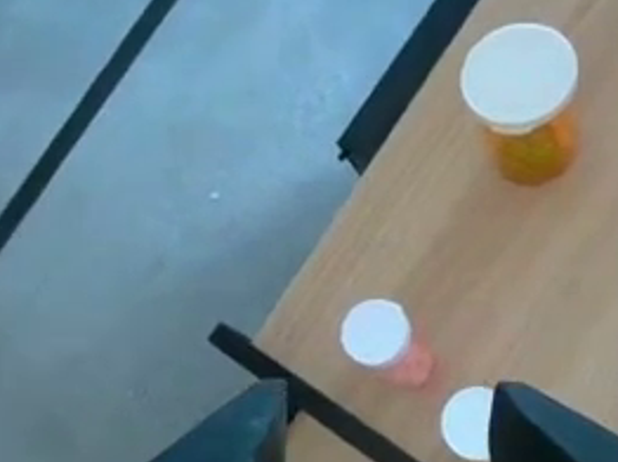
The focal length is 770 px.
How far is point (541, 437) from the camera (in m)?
0.09
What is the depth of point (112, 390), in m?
1.44
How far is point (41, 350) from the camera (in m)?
1.53
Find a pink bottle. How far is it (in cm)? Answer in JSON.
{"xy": [378, 342], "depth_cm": 28.6}
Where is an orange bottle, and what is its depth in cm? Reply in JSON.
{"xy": [520, 71], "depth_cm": 29.4}
